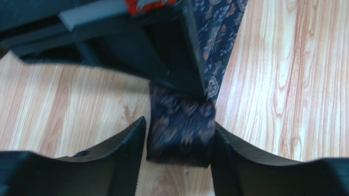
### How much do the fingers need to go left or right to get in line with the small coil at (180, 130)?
0.003 m to the right

